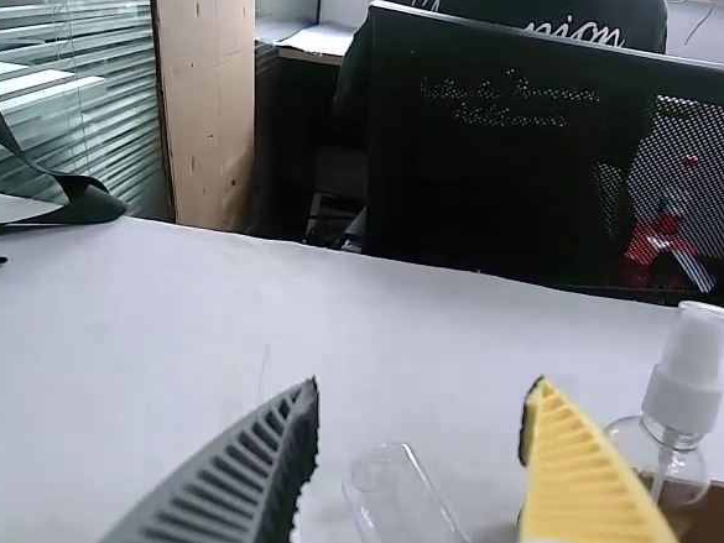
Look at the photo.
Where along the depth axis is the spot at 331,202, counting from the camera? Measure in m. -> about 2.321 m
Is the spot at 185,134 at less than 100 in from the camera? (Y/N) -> Y
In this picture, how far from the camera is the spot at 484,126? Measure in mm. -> about 609 mm
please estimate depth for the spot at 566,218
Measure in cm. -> about 66.7 cm
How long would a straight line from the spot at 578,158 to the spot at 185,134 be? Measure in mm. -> about 1047 mm
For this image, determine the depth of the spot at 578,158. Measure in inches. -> about 24.4 in
